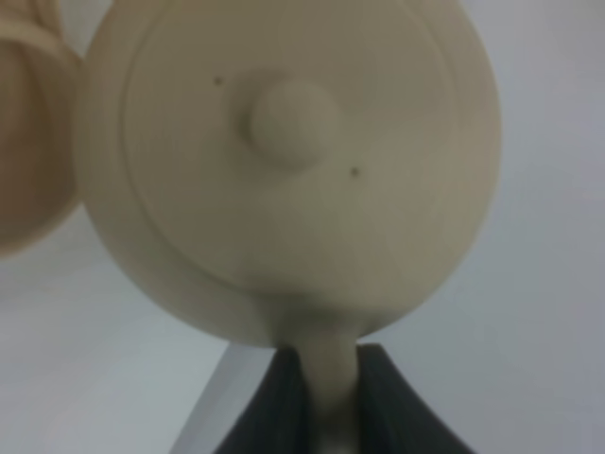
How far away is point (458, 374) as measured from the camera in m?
0.319

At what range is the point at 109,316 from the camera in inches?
10.16

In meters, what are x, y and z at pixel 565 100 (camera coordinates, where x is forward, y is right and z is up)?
(0.310, 0.139, 0.068)

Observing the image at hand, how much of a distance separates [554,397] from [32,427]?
256 mm

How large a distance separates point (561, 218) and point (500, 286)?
0.047m

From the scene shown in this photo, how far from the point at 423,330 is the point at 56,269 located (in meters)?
0.198

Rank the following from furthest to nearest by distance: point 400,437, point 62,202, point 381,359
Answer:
1. point 62,202
2. point 381,359
3. point 400,437

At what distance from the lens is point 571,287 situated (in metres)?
0.302

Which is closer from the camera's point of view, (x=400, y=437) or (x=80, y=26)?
(x=400, y=437)

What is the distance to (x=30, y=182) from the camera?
153 mm

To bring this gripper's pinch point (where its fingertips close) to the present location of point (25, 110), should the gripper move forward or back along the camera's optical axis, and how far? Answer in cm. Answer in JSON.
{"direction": "forward", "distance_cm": 3.0}

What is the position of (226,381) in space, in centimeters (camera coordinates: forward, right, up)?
(36.5, -4.9, -9.7)

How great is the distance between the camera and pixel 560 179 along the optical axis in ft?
1.006

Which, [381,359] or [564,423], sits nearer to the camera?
[381,359]

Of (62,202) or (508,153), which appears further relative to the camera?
(508,153)

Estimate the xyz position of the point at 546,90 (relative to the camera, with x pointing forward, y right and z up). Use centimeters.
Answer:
(31.4, 13.1, 7.4)

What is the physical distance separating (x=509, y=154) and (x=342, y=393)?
0.828 ft

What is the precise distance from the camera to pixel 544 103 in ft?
1.030

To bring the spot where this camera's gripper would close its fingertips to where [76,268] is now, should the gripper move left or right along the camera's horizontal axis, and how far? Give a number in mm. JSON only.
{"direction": "left", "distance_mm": 92}

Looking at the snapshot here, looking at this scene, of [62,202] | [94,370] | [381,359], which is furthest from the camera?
[94,370]

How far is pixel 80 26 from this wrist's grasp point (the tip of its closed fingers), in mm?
138

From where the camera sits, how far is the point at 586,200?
30.2 cm

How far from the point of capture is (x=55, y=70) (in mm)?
141

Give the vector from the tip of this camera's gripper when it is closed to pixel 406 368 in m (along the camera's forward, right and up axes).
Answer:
(0.209, 0.055, -0.050)

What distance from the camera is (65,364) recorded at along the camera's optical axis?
251 mm

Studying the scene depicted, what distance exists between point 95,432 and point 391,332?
0.167 metres
